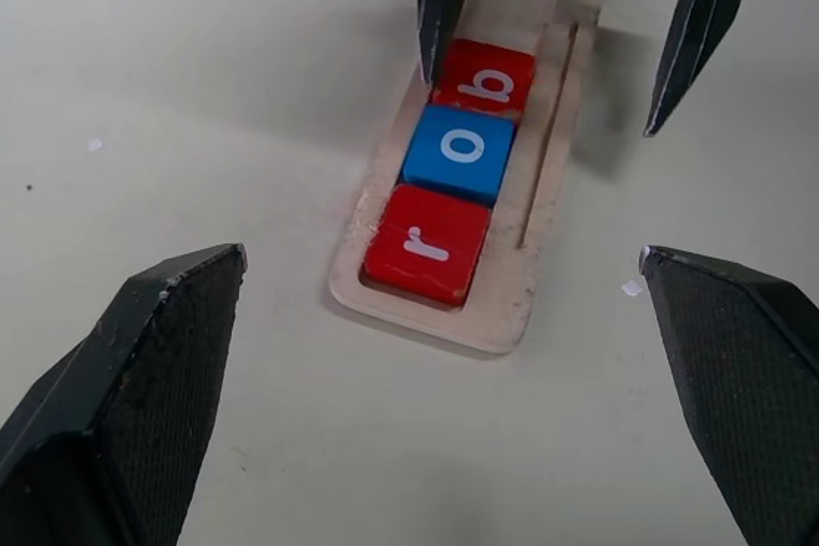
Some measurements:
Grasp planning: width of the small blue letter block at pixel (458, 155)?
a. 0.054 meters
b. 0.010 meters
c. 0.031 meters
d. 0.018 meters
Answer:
c
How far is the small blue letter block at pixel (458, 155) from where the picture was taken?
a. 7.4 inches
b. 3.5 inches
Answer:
a
